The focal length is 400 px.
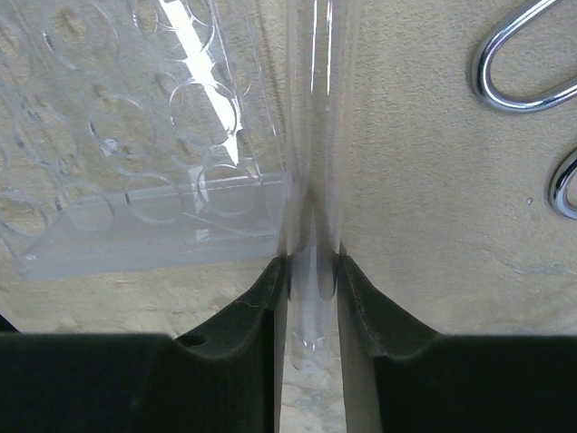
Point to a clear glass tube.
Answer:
(315, 134)

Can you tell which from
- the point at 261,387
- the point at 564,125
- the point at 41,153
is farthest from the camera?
the point at 41,153

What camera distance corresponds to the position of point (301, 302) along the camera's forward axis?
6.40 inches

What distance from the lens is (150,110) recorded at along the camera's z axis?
121mm

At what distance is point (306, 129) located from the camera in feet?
0.394

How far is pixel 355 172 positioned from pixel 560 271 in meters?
0.091

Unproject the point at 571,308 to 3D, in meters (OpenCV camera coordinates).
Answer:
(0.117, 0.038, 0.153)

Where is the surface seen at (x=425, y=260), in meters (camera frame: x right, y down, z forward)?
(0.052, 0.017, 0.146)

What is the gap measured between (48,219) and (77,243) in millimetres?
13

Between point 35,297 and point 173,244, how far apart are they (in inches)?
2.95

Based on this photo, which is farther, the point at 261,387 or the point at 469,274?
the point at 469,274

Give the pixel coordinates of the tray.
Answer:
(106,134)

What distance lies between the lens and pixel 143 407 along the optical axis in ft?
0.105

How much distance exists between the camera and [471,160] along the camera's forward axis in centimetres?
12.0

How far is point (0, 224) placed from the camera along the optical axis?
15.3cm

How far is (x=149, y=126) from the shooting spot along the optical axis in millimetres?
124

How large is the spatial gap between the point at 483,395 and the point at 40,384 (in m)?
0.036

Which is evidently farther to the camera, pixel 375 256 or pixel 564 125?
pixel 375 256

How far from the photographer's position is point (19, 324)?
18.8 cm
